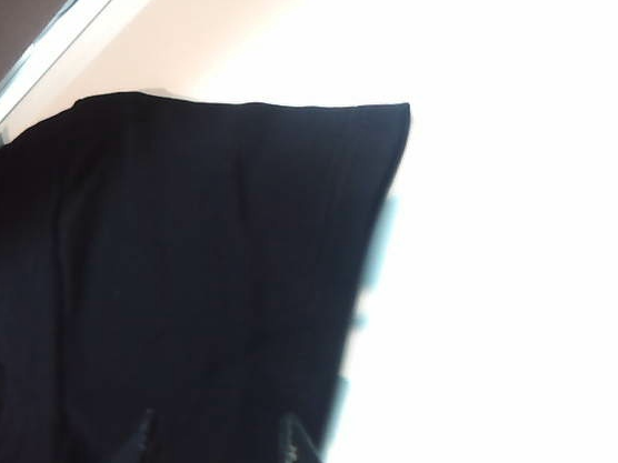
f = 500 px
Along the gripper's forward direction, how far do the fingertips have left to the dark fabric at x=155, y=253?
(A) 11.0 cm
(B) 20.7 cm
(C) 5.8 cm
A
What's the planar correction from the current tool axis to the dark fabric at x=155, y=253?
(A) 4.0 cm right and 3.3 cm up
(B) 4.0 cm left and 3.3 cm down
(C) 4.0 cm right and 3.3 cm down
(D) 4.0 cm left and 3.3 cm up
B
